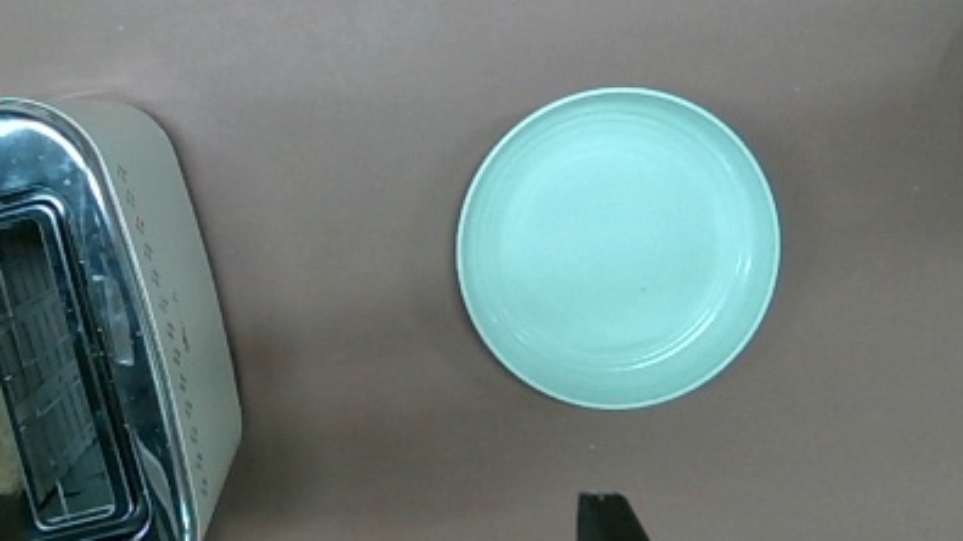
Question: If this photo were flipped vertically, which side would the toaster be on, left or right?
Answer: Left.

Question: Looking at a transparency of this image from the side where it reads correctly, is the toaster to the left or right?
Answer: Left.

